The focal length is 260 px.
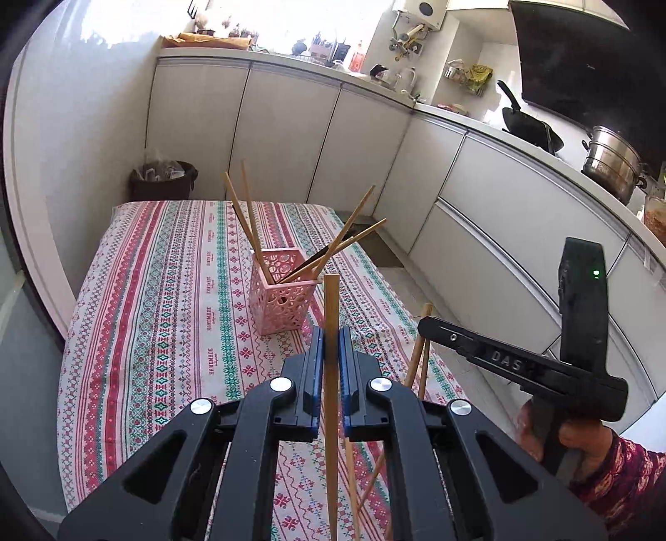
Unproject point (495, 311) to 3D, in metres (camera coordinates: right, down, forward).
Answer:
(0.560, 0.135, 0.747)

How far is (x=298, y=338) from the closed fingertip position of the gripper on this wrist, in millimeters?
250

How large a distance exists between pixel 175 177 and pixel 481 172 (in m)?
1.152

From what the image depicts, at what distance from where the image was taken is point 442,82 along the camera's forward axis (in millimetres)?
1172

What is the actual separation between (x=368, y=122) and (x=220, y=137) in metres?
0.666

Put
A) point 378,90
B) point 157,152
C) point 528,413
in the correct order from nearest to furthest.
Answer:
point 528,413 < point 157,152 < point 378,90

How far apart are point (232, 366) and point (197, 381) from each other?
0.170 ft

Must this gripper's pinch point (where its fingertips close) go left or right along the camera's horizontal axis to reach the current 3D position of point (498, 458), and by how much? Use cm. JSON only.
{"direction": "right", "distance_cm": 4.5}

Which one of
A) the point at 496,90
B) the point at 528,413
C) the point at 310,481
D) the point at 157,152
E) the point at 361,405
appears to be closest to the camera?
the point at 361,405

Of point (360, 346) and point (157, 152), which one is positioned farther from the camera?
point (157, 152)

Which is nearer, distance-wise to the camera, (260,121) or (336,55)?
(260,121)

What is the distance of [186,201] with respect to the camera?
21.78 inches

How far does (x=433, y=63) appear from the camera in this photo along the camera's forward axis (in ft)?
3.818

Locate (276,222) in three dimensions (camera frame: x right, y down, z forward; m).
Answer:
(-0.135, -0.119, 0.599)

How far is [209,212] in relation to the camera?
547 mm

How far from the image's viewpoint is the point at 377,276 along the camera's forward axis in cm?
55.4

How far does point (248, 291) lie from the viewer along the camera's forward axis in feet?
1.335

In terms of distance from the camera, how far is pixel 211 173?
0.970 metres

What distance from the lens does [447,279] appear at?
0.964 meters

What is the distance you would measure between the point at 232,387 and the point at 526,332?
0.820 meters

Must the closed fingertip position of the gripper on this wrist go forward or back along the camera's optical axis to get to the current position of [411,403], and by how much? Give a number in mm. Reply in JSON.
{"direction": "back", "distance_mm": 62}

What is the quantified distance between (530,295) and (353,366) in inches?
31.98

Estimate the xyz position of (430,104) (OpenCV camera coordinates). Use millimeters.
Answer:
(608, -1050, 1269)

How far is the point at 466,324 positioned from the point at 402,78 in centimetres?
152.8

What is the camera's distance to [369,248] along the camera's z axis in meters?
1.299

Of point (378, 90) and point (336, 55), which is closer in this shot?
point (378, 90)

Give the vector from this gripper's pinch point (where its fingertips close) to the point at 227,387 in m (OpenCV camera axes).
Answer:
(-0.127, 0.106, 0.141)
